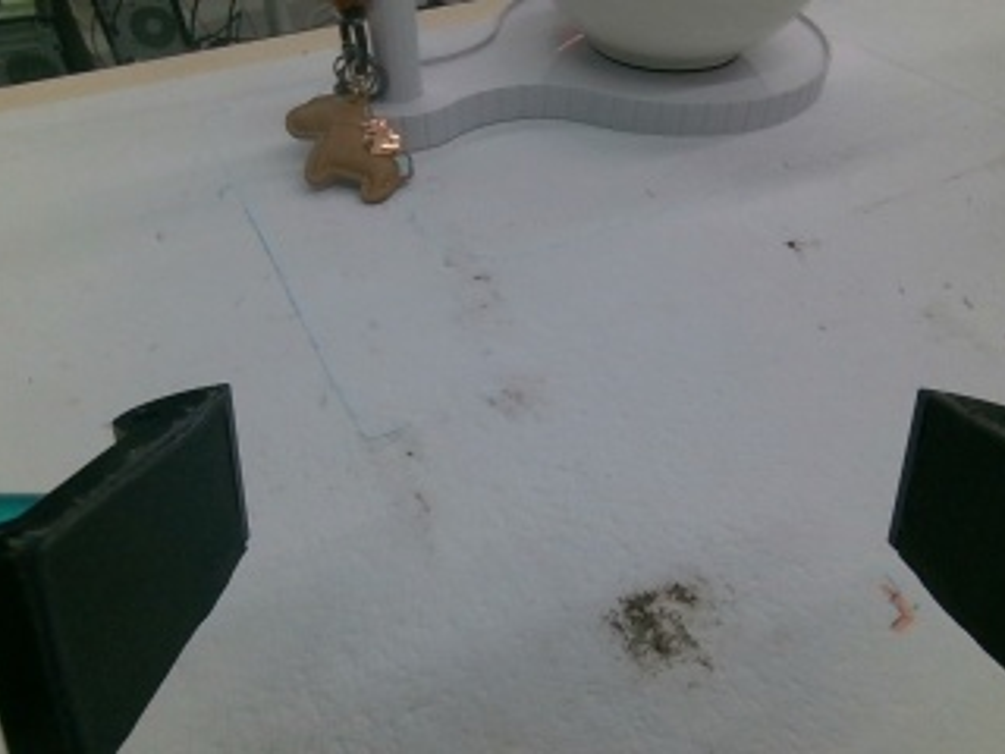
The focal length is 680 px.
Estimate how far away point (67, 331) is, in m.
0.215
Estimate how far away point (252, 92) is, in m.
0.328
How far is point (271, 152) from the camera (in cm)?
29.0
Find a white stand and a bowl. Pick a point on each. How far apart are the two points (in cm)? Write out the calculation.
White stand: at (538, 73), depth ≈ 31.1 cm
Bowl: at (664, 36), depth ≈ 28.7 cm
Offset across the image ≈ 5.2 cm
Depth offset = 31.1 - 28.7 = 2.4 cm
Total distance = sqrt(offset across the image^2 + depth offset^2) = sqrt(5.2^2 + 2.4^2) = 5.7 cm
